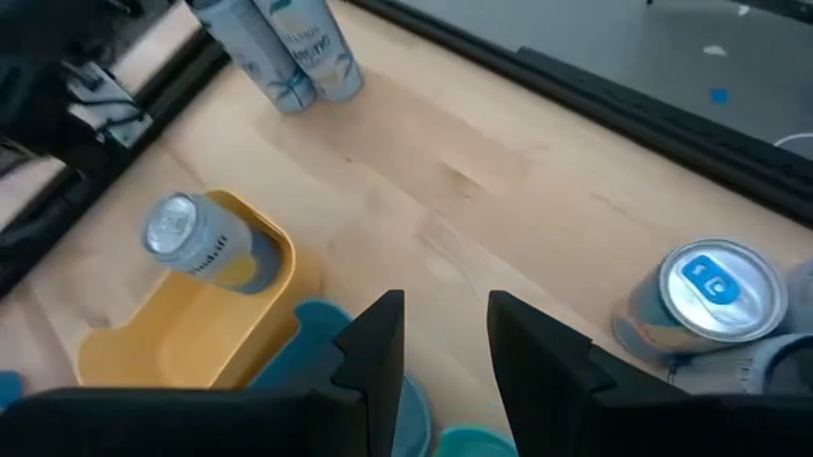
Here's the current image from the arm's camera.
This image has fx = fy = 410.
How much should the claw move across and up or down to aim at the blue bin near x=323, y=317?
A) 3 in to the left; 5 in down
B) 3 in to the right; 5 in down
C) 3 in to the right; 5 in up
D) 3 in to the left; 5 in up
A)
Is the can near x=198, y=239 at a distance of less than 21 in from the tips of the gripper fingers?
A) No
B) Yes
B)
Going 3.6 in along the direction the fingers point: short of the blue bin near x=323, y=317 still?
A) No
B) Yes
B)
